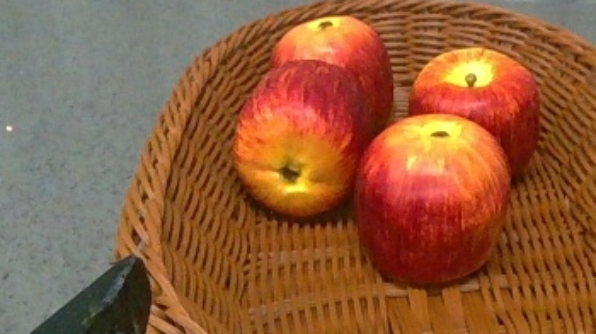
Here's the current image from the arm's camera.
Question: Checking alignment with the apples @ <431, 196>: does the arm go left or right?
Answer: Right, I think.

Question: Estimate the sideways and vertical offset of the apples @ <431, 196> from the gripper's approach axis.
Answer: Shift 19 millimetres right and 92 millimetres down.

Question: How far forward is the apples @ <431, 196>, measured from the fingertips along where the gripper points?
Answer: Around 143 millimetres to go.

